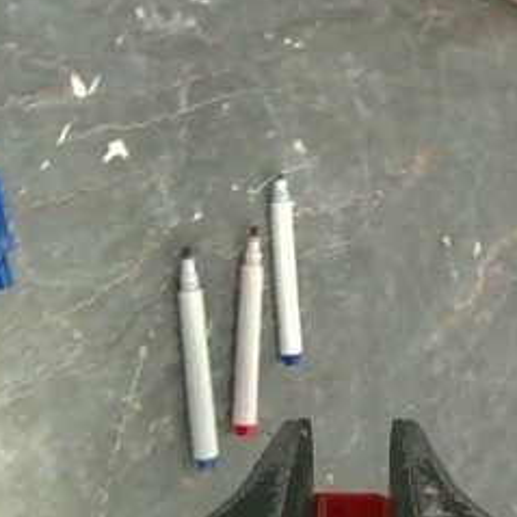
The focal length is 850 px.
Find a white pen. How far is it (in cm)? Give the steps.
Pixel: (189, 286)
Endpoints: (186, 249), (206, 469)
Apparent span = sqrt((206 - 186)^2 + (469 - 249)^2) = 221 px
Actual span ≈ 8.6 cm
Depth = focal length * actual span / apparent span = 850 * 8.6 / 221 = 33.1 cm
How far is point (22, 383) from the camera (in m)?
0.266
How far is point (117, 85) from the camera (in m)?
0.295
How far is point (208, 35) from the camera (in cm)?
33.3
